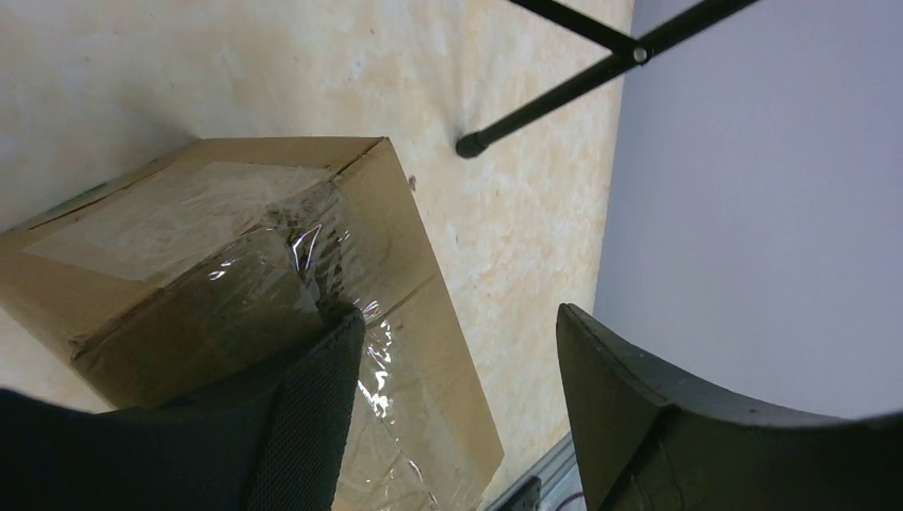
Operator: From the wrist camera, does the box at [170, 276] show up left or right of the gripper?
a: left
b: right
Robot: a
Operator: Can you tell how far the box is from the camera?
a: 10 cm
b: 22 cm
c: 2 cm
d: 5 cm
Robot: a
